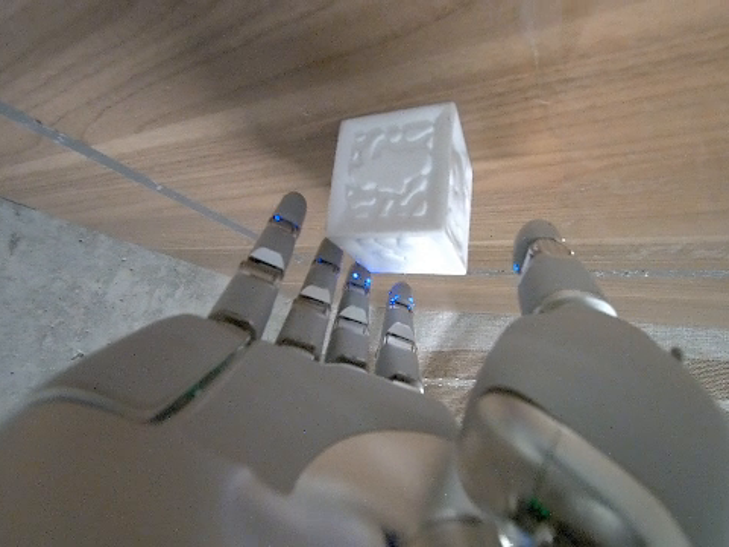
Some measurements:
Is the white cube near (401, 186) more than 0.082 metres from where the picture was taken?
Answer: Yes
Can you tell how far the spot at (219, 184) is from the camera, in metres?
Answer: 0.244
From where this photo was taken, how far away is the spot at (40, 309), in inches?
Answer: 15.2
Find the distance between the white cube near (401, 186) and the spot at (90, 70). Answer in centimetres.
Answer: 14.1
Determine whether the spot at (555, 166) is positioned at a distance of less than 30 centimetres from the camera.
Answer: Yes
